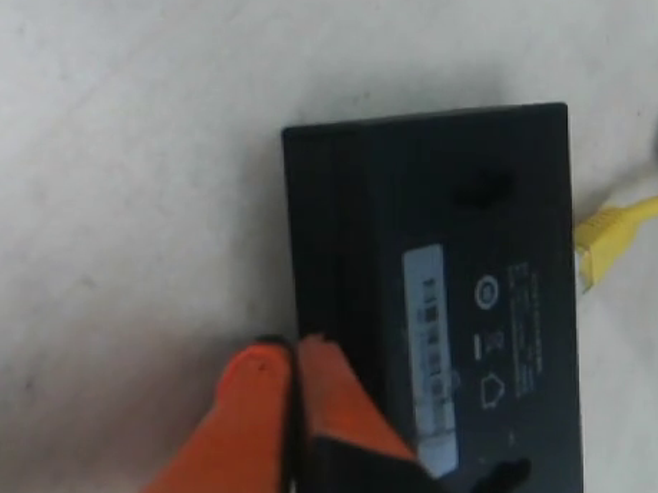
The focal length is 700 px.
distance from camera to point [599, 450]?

Its depth is about 0.213 m.

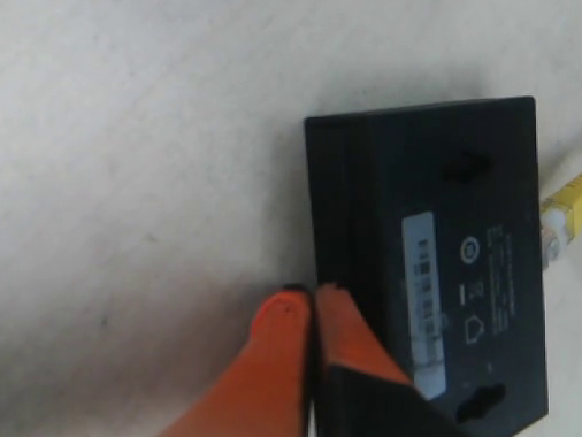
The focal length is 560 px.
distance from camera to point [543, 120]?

Its depth is about 0.189 m.

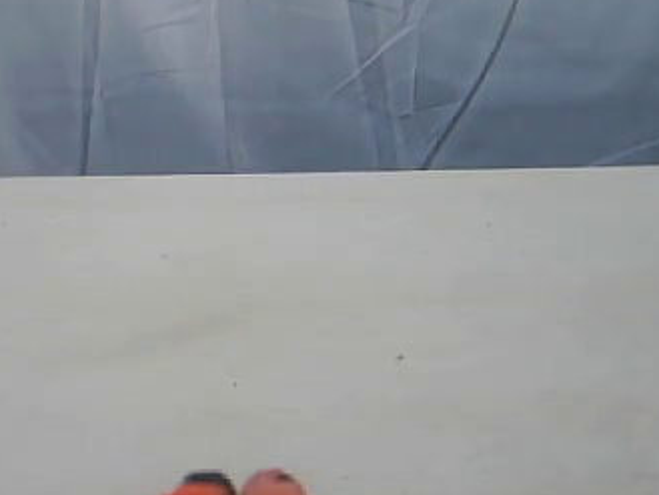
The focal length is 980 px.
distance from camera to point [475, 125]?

Its depth is about 0.845 m.

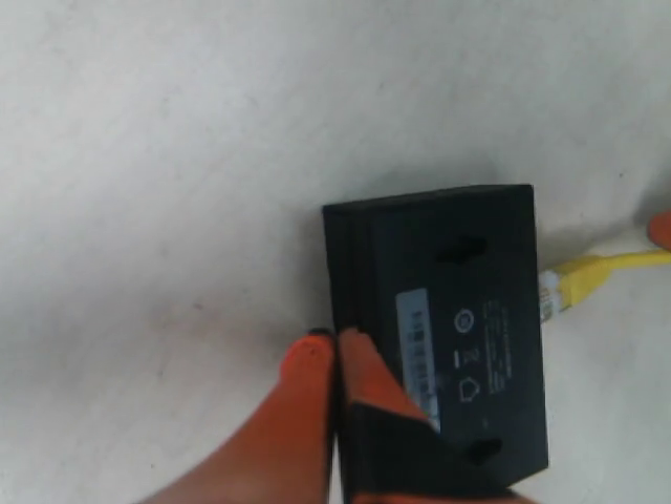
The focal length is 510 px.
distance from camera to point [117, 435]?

Its depth is about 0.123 m.

